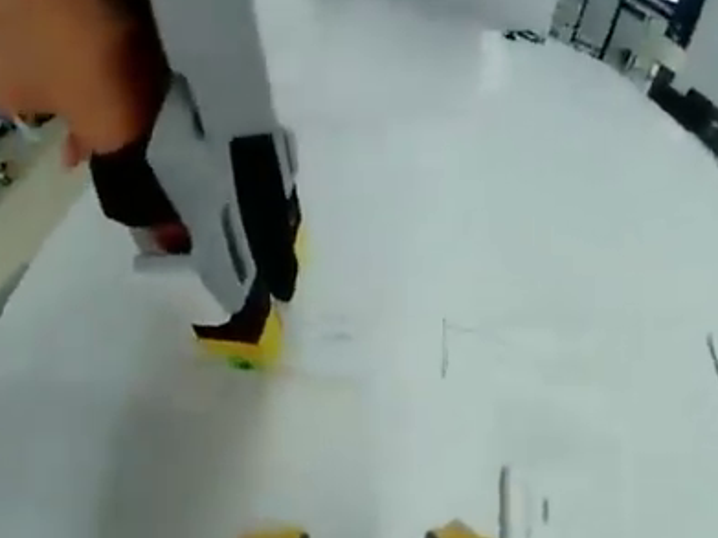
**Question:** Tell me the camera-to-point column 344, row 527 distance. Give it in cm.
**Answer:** It's 13.7cm away.

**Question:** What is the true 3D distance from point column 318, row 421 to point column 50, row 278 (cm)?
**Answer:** Around 22.0cm, point to point.

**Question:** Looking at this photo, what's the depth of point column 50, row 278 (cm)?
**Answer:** Estimated at 21.5cm.

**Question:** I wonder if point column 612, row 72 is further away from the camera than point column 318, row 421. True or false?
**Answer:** True.

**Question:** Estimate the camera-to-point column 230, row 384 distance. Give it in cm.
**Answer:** It's roughly 17.8cm from the lens.

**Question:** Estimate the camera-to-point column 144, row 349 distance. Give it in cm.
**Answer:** I'd estimate 18.6cm.

